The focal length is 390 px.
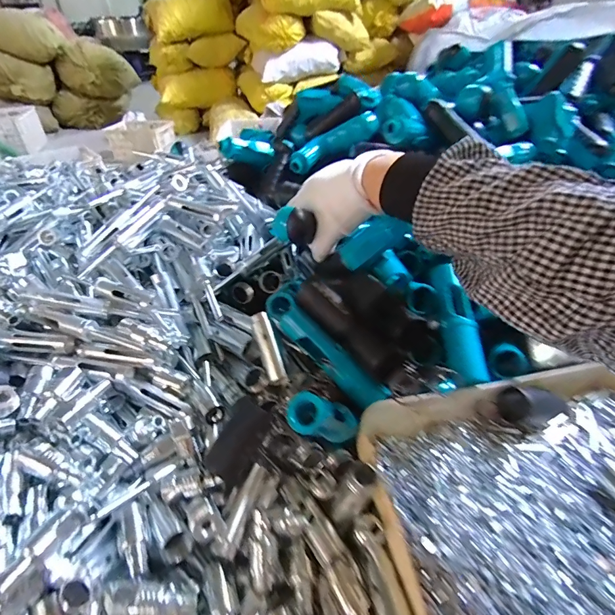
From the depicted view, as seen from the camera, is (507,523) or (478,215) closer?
(478,215)

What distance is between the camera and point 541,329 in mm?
230

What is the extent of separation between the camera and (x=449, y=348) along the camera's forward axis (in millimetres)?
364

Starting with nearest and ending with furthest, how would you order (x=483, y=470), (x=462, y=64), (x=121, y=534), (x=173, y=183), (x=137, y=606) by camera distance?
(x=137, y=606) < (x=121, y=534) < (x=483, y=470) < (x=173, y=183) < (x=462, y=64)

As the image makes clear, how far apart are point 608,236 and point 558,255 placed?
24 mm

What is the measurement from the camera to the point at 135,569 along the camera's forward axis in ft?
0.858

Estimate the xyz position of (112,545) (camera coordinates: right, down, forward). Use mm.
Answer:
(-140, 171, 276)

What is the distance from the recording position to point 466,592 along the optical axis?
25.7cm

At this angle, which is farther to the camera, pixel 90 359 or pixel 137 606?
pixel 90 359

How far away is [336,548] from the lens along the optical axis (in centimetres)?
29.4

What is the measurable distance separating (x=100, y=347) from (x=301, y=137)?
0.468 metres

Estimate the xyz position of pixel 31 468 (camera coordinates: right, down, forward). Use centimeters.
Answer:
(-20.4, 11.9, 28.5)

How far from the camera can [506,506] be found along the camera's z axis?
312 mm

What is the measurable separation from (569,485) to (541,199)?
0.828 feet

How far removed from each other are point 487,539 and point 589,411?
209mm

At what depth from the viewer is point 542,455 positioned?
1.173ft

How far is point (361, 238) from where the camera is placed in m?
0.387

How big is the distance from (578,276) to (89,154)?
269.7 cm

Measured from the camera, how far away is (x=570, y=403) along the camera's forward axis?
41.8cm

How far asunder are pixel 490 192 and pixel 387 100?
0.433 meters

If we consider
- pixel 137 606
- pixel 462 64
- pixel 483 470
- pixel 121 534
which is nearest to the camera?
pixel 137 606

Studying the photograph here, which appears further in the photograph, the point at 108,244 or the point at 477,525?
the point at 108,244

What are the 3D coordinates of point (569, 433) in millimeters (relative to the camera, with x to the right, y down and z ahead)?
(260, 125, 383)
